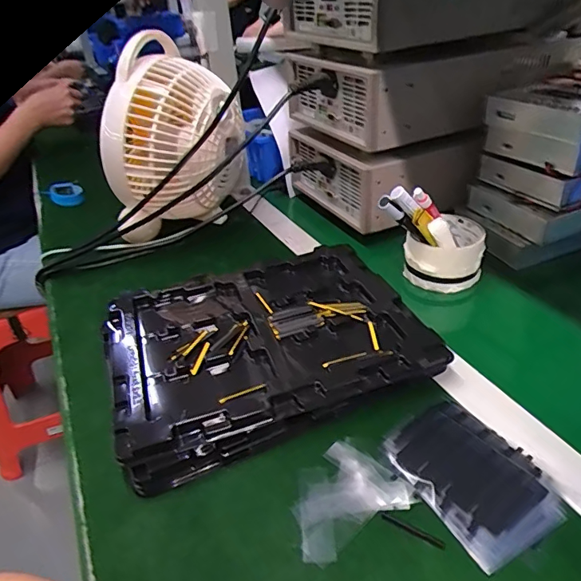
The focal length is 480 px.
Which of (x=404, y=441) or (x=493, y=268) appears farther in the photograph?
(x=493, y=268)

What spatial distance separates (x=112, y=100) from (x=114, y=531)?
0.475 meters

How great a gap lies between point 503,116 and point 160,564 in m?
0.546

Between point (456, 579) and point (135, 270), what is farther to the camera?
point (135, 270)

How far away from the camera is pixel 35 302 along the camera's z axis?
986 millimetres

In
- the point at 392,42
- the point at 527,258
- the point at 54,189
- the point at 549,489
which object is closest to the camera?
the point at 549,489

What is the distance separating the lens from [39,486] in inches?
47.76

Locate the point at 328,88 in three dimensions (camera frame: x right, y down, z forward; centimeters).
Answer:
(4.8, -25.7, 61.0)

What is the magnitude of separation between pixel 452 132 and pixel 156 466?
1.665 ft

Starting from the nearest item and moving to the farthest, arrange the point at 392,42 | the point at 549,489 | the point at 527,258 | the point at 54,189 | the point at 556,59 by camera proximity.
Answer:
the point at 549,489 < the point at 392,42 < the point at 527,258 < the point at 556,59 < the point at 54,189

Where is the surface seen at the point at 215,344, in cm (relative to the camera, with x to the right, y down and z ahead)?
(-6.7, 4.8, 42.9)

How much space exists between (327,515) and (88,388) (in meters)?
0.267

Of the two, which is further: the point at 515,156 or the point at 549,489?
the point at 515,156

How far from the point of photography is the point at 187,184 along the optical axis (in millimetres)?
590

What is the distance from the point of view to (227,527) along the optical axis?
1.045 feet

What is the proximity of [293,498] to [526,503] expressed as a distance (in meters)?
0.154

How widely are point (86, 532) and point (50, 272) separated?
1.195ft

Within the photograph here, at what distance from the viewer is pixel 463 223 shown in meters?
0.563

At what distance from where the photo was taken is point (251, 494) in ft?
1.107

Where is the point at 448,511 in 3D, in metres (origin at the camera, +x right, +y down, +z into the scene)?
(0.104, 0.146, 0.317)

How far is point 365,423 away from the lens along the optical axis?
1.249 feet

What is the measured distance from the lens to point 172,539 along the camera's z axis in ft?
1.040

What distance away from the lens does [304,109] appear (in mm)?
659
